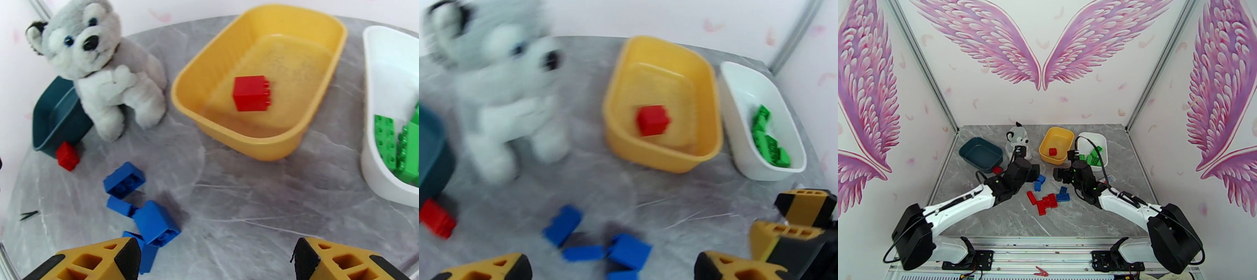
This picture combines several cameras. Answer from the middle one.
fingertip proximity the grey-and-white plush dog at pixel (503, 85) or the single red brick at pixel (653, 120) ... grey-and-white plush dog
